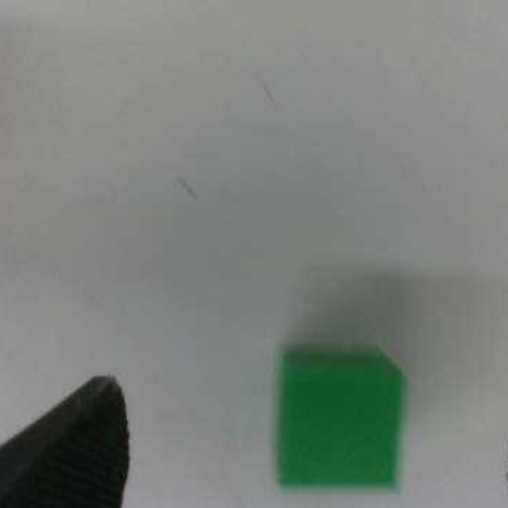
> How far does the arm still need to advance before the fingertips are even with the green block near (340, 385)? (Unit: centimeters)
11.5
> Which way is the green block near (340, 385) from the gripper, left or right?
right
